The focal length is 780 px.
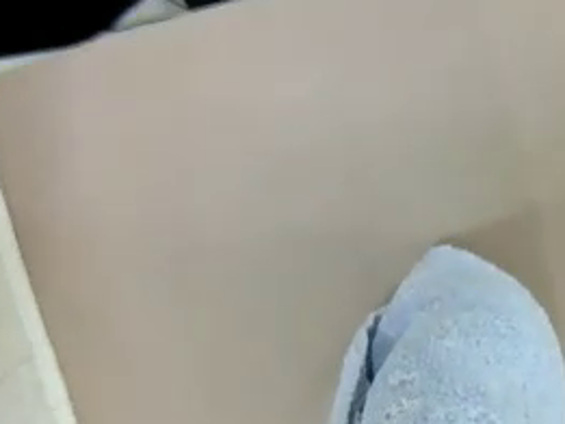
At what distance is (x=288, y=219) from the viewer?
0.296m

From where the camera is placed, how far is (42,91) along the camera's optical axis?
317mm

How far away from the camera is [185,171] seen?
30.4cm

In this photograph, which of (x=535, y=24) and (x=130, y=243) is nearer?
(x=535, y=24)

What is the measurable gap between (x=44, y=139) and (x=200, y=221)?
7.8 centimetres

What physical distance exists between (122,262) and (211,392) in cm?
6.7

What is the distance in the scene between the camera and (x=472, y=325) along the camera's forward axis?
0.581 feet

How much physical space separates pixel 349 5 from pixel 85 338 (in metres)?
0.185

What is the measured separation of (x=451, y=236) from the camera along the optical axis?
0.905ft

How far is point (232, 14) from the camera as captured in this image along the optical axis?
0.925 feet

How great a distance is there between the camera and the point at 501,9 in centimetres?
25.0

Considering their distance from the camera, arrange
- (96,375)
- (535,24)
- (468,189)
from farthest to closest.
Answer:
(96,375) > (468,189) > (535,24)

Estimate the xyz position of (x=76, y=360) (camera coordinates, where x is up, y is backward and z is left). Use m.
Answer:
(-0.065, -0.349, 0.096)

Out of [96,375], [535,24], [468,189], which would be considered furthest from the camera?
[96,375]

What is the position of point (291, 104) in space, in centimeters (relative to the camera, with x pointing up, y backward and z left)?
(3.9, -28.4, -0.3)

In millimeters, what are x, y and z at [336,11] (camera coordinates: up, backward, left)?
(70, -269, -17)

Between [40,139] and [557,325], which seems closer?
[557,325]

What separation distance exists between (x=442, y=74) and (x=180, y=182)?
0.358 feet

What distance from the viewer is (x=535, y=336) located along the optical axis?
183 mm

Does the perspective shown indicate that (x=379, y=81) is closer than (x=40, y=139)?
Yes

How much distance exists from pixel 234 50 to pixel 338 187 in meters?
0.063

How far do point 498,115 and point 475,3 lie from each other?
0.129 ft

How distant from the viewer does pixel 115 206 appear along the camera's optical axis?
0.319 metres
